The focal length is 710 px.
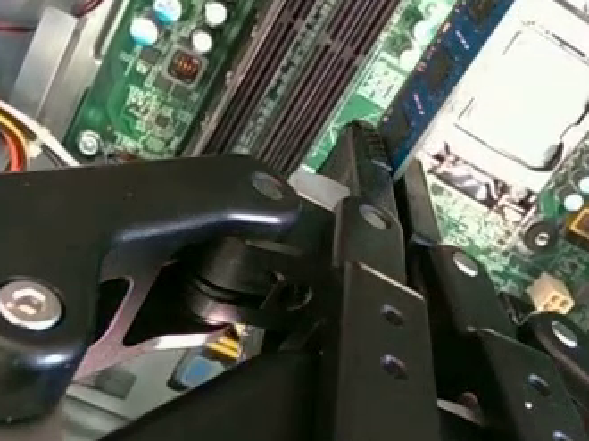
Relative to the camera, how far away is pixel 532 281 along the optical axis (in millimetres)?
251

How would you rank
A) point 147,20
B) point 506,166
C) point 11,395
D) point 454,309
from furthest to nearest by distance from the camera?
point 506,166
point 147,20
point 454,309
point 11,395

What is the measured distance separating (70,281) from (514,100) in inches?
6.63

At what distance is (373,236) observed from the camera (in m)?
0.123

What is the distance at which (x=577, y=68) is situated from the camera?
0.686 ft

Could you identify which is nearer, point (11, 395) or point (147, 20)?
point (11, 395)

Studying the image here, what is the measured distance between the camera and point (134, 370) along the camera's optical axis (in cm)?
28.5

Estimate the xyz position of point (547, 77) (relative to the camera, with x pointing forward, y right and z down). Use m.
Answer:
(0.210, 0.076, -0.043)

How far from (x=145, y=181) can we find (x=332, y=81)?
0.395 feet

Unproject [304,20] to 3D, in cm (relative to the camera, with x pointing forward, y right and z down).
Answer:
(20.2, 0.3, -5.7)

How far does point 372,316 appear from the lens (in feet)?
0.305

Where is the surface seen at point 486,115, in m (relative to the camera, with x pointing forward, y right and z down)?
(0.217, 0.059, -0.033)

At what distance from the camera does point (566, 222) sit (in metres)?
0.239

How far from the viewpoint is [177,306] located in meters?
0.112

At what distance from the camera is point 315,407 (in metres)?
0.083

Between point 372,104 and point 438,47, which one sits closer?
point 438,47

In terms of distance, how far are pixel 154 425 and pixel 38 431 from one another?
0.013m

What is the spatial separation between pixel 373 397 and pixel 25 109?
0.181 meters

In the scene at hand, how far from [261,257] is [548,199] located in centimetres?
15.3

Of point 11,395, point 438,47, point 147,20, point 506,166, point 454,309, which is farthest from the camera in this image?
point 506,166

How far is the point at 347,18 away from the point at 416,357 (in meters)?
0.137

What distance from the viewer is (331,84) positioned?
21.4 cm

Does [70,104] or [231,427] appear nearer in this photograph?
[231,427]
